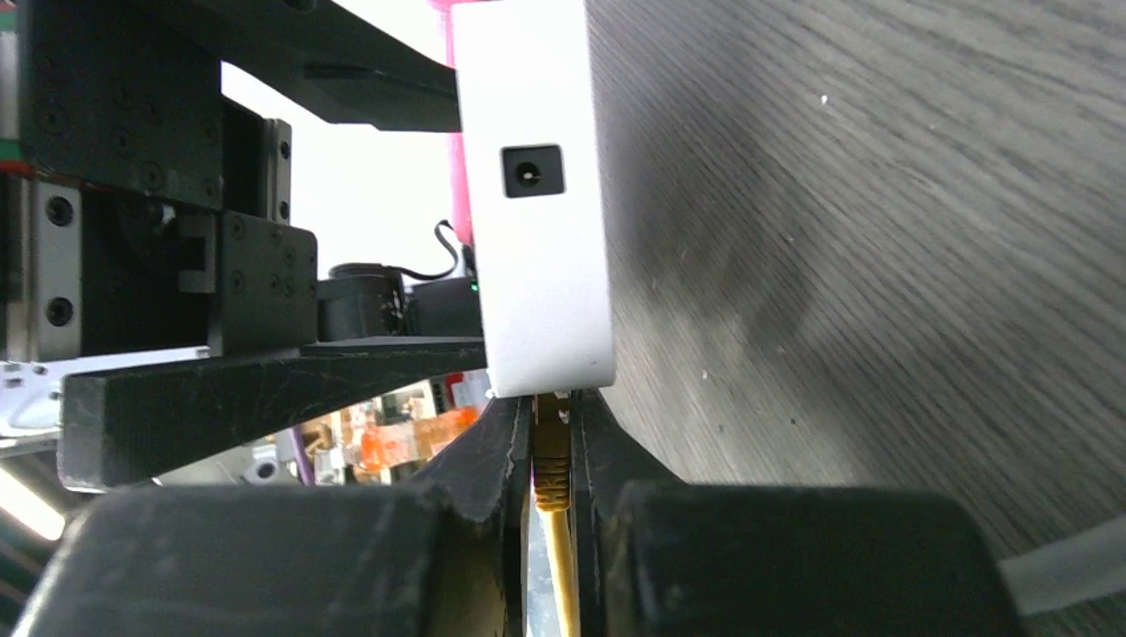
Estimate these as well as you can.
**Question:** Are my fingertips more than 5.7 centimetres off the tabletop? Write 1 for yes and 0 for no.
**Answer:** 0

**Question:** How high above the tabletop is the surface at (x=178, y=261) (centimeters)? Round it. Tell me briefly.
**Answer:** Its height is 13 centimetres.

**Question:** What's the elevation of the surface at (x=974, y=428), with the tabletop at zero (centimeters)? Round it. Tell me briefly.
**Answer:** It's 0 centimetres up.

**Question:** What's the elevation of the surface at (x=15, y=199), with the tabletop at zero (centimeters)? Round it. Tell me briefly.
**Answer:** Its height is 14 centimetres.

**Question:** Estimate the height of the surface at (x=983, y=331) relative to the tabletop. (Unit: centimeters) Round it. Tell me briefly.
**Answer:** Its height is 0 centimetres.

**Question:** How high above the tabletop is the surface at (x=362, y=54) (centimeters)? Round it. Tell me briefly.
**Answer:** It's 7 centimetres up.

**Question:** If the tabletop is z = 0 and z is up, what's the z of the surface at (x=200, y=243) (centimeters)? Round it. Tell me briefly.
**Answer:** Its height is 12 centimetres.

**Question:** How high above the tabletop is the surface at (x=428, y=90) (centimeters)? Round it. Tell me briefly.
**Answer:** It's 6 centimetres up.

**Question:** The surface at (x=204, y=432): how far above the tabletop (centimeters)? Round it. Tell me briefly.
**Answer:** It's 12 centimetres up.

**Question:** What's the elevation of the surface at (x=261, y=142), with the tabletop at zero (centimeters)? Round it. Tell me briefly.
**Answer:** Its height is 11 centimetres.

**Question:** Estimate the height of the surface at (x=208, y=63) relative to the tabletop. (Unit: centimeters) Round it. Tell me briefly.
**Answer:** Its height is 11 centimetres.

